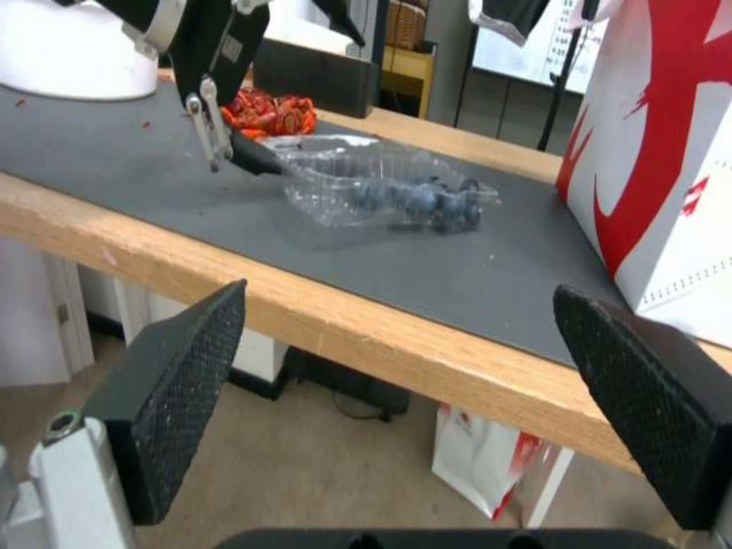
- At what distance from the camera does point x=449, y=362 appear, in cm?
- The camera is 21.7 centimetres from point x=449, y=362.
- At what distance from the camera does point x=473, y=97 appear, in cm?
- The camera is 256.9 centimetres from point x=473, y=97.
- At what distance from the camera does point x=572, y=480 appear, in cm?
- The camera is 114.5 centimetres from point x=572, y=480.
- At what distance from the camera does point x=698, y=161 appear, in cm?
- The camera is 25.2 centimetres from point x=698, y=161.
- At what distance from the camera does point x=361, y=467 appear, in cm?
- The camera is 108.2 centimetres from point x=361, y=467.
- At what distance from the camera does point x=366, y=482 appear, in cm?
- The camera is 105.4 centimetres from point x=366, y=482.
